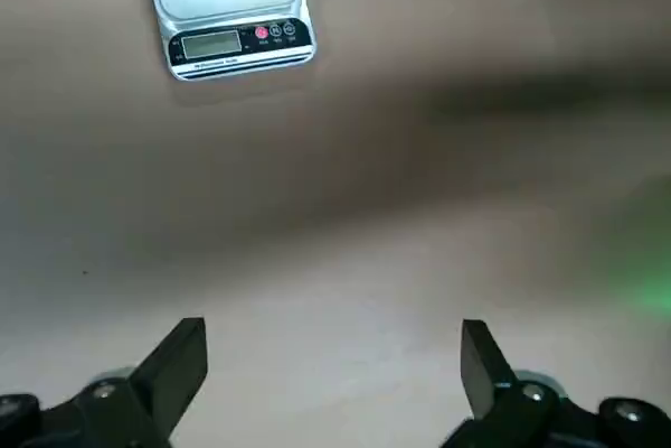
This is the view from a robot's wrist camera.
what's the side-to-side gap from the fingers to the button at (x=261, y=34)
[metres] Roughly is fine.
left by 0.10
Tell me how much farther the gripper must advance to line up with the button at (x=261, y=34). [metres] Roughly is fine.
0.31
